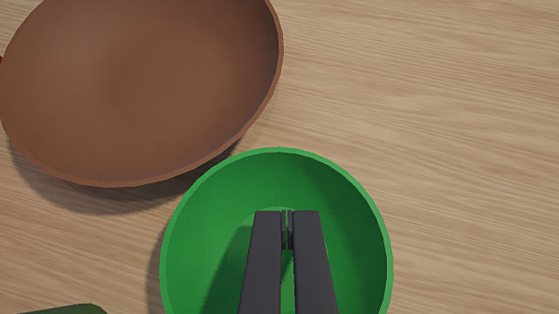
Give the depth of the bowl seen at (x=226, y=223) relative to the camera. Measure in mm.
167 millimeters
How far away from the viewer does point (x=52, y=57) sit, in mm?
198 millimeters
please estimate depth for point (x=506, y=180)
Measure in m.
0.180 meters
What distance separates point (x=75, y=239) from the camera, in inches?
6.8 inches
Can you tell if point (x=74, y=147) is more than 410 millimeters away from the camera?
no
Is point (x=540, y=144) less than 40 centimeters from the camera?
yes
